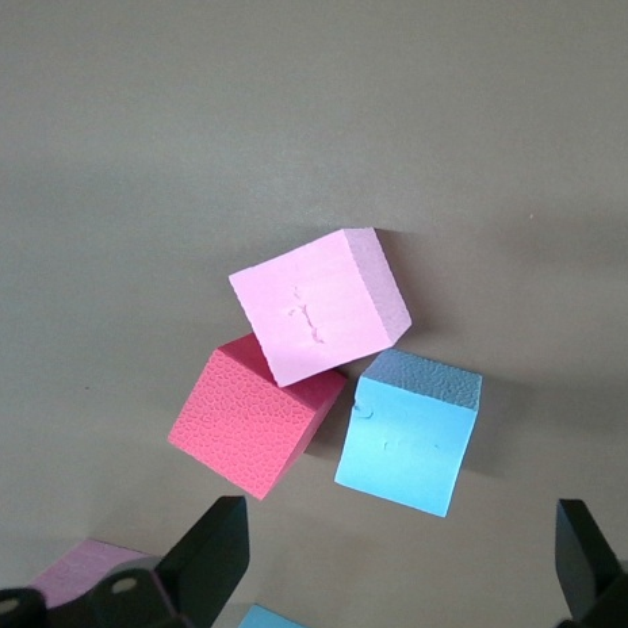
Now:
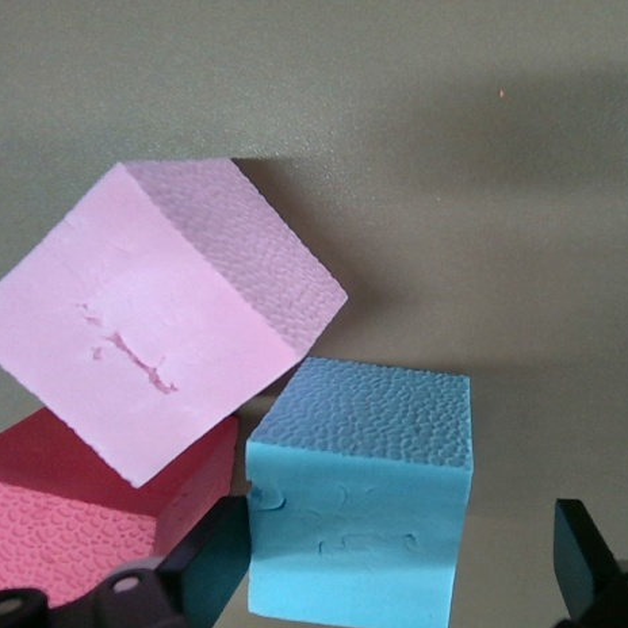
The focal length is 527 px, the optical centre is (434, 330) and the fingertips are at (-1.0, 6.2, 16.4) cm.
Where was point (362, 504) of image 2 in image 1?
[413, 423]
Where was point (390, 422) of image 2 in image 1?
[435, 385]
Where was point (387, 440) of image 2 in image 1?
[433, 391]
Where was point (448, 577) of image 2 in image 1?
[453, 476]
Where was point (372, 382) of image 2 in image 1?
[425, 366]
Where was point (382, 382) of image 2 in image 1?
[430, 367]
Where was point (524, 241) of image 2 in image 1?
[531, 300]
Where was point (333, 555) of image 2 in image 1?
[391, 452]
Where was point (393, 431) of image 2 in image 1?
[436, 388]
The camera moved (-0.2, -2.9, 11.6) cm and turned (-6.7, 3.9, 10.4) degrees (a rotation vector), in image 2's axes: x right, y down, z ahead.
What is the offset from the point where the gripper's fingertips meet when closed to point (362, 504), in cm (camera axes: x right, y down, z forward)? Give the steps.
Same point in image 1: (413, 423)
Lens distortion: small
With the camera's turn undone = (413, 423) rotated by (6.7, -3.9, -10.4) degrees = (389, 366)
Disparity in y = 366 - 504 = -138 px
Pixels from centre = 366 - 330 = 36 px
Depth = (focal length * move down - pixels from centre * move ahead) / disparity = (527 * (-2.9) - 36 * 11.6) / (-138) = (-1528.3 - 417.6) / (-138) = -1945.9 / (-138) = 14.1 cm
Right of the camera = (x - centre x) * depth / focal length = (362 - 434) * 14.1 / 527 = -1.9 cm
Down from the camera = (y - centre y) * depth / focal length = (504 - 330) * 14.1 / 527 = 4.7 cm
From the fingertips = (right, down, depth) - fingertips = (-1.9, 4.7, 14.1) - (-1.0, 6.2, 16.4) = (-0.9, -1.5, -2.3) cm
Between the fingers? maybe
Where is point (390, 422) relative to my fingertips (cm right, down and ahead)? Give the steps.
Same point in image 1: (435, 385)
Lens distortion: small
With the camera's turn undone = (435, 385) rotated by (6.7, -3.9, -10.4) degrees = (404, 326)
Disparity in y = 326 - 422 = -96 px
Pixels from centre = 326 - 330 = -4 px
Depth = (focal length * move down - pixels from centre * move ahead) / disparity = (527 * (-2.9) - (-4) * 11.6) / (-96) = (-1528.3 - (-46.4)) / (-96) = -1481.9 / (-96) = 15.4 cm
Right of the camera = (x - centre x) * depth / focal length = (390 - 434) * 15.4 / 527 = -1.3 cm
Down from the camera = (y - centre y) * depth / focal length = (422 - 330) * 15.4 / 527 = 2.7 cm
From the fingertips = (right, down, depth) - fingertips = (-1.3, 2.7, 15.4) - (-1.0, 6.2, 16.4) = (-0.3, -3.5, -1.0) cm
Between the fingers? no
